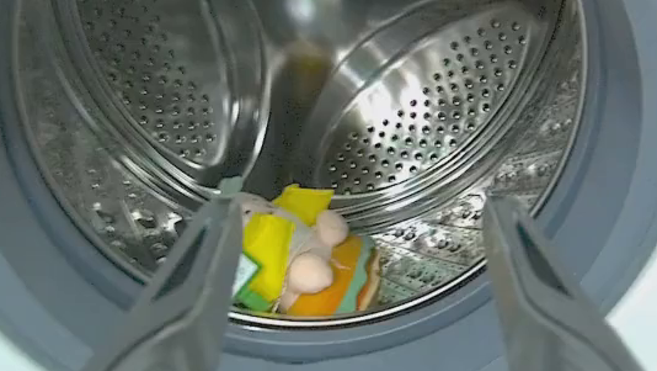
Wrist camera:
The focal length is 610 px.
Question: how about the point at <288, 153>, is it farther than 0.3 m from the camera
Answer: Yes

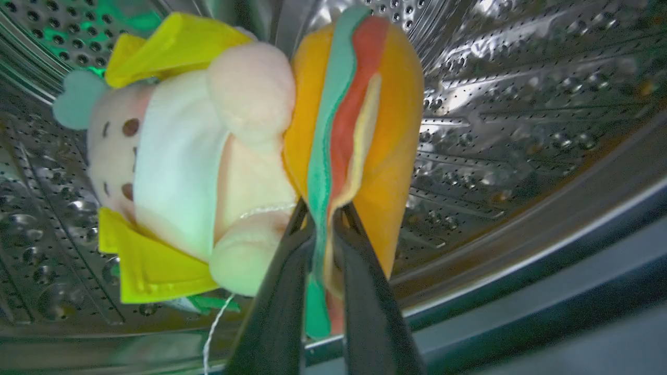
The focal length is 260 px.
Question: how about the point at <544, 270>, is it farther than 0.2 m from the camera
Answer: No

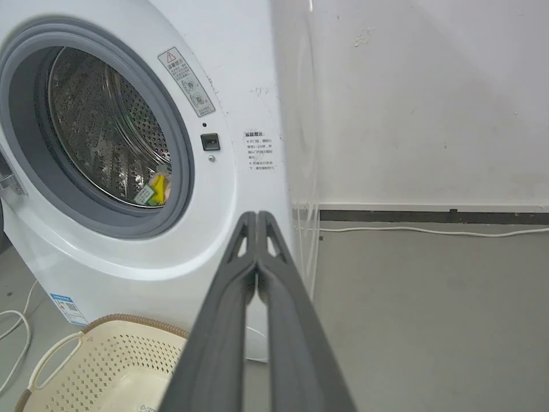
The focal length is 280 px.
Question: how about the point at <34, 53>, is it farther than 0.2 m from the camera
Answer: Yes

